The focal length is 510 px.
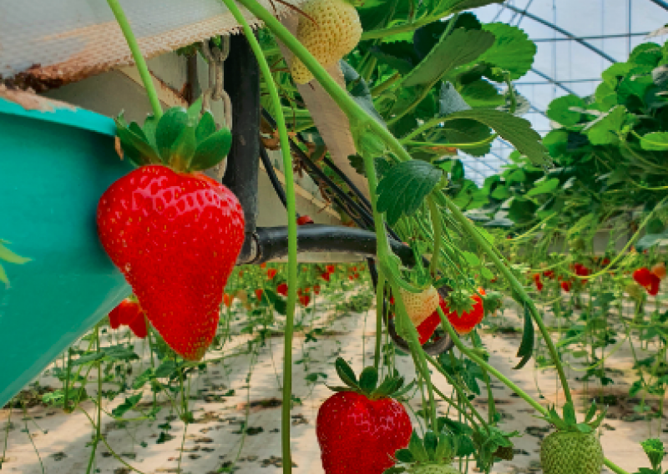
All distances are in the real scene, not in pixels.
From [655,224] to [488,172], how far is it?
1006 cm

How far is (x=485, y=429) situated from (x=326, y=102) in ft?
0.73

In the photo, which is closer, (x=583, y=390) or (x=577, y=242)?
(x=583, y=390)

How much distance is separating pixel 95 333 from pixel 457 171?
1.30 m

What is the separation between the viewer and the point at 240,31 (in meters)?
0.28

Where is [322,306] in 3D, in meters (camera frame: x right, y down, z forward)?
(-0.11, 0.67, 4.89)

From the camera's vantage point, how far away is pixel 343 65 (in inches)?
15.9

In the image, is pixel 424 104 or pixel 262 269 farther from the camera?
pixel 262 269

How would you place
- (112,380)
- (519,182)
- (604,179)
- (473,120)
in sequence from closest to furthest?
(473,120) < (112,380) < (604,179) < (519,182)

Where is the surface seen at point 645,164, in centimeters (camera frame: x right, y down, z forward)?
(94, -22, 154)

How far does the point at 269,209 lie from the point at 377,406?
1.75 ft

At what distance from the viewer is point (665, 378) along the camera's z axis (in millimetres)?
1633

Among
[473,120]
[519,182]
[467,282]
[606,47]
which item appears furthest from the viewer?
[606,47]

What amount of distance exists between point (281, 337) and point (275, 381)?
3.32ft

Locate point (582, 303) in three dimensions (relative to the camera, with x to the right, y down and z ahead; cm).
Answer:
(240, 64, 496)

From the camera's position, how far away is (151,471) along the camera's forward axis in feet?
4.27

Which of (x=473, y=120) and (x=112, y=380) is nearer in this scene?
(x=473, y=120)

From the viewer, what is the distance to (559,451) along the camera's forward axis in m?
0.31

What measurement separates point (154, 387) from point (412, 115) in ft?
3.66

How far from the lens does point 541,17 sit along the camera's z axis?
6.27 meters

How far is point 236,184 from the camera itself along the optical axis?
11.4 inches

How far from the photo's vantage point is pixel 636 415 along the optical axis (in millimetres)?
1771

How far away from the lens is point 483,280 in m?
3.05
